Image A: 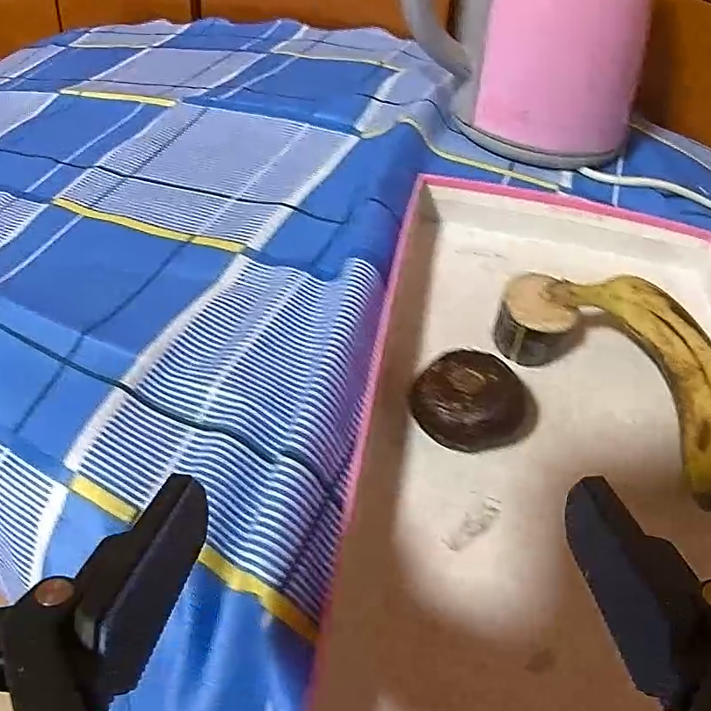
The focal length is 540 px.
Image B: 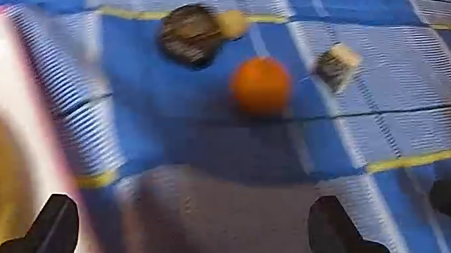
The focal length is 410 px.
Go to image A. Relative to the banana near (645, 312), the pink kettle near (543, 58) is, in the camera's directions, 1.4 centimetres to the left, 17.0 centimetres up and 8.6 centimetres forward.
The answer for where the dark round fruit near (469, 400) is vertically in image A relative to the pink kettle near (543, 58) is down.
